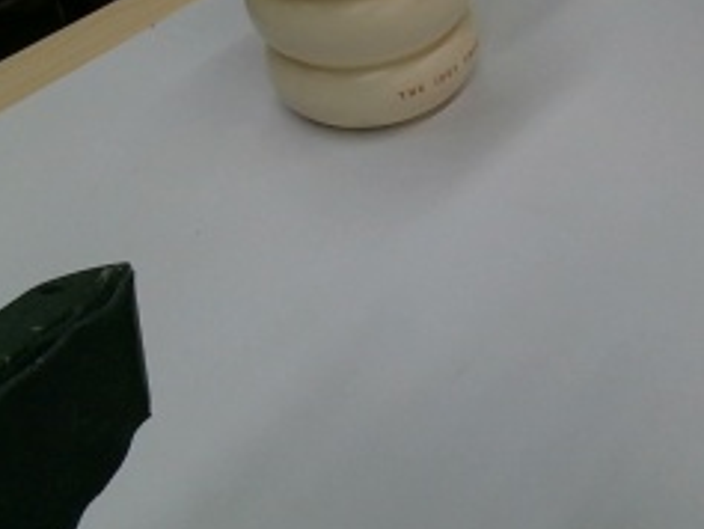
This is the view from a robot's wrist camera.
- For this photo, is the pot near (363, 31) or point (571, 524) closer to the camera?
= point (571, 524)
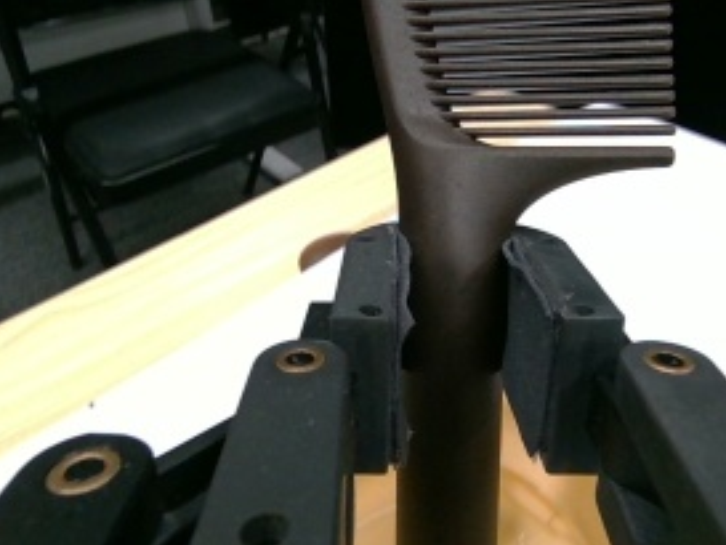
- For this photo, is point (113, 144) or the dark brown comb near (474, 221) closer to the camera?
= dark brown comb near (474, 221)
